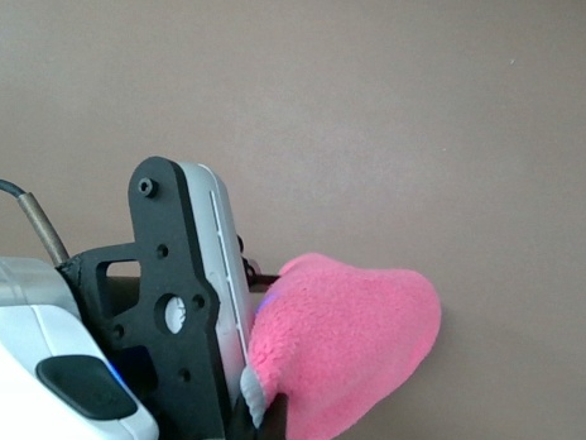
- Estimate the distance from the camera to the point at column 11, row 235. Tell me briefly.
- It's roughly 56cm from the lens.
- How far away from the viewer does the point at column 222, row 19 sit? Tell me briefly.
- The depth is 54cm.
- How much farther away does the point at column 326, row 14 sit than the point at column 365, row 296? Tell me briefly.
- Approximately 32cm.
- Am I right that the point at column 211, row 286 is closer to the camera than the point at column 446, row 206, or not?
- yes
- Camera distance of the point at column 464, row 73? Tell me briefly.
- Roughly 49cm.
